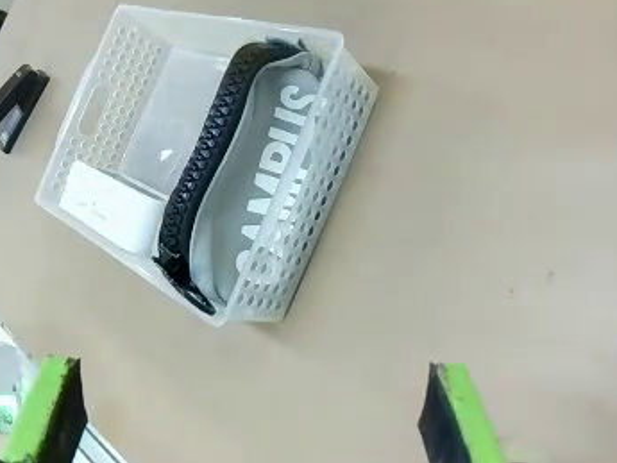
Q1. Is the spot at pixel 589,27 located more distant from the camera compared to the basket located at 347,118?
A1. no

Q2. Is the spot at pixel 45,220 located more distant from the camera compared to the spot at pixel 553,174?
A2. yes

Q3. Is the spot at pixel 610,56 located more distant from the camera compared to the spot at pixel 367,75?
A3. no

Q4. Guess how far the spot at pixel 490,24 is from the lens. Use centimetres. Reply in plain English.
A4. Roughly 44.0 cm.

Q5. How far from the camera would you say the spot at pixel 478,56 is? Use centimetres. Reply in plain English.
A5. Roughly 44.1 cm from the viewpoint.

Q6. What's the straight distance from the spot at pixel 610,56 over to the basket located at 347,118? Use centimetres. Reply in plain English.
A6. It comes to 19.2 cm.

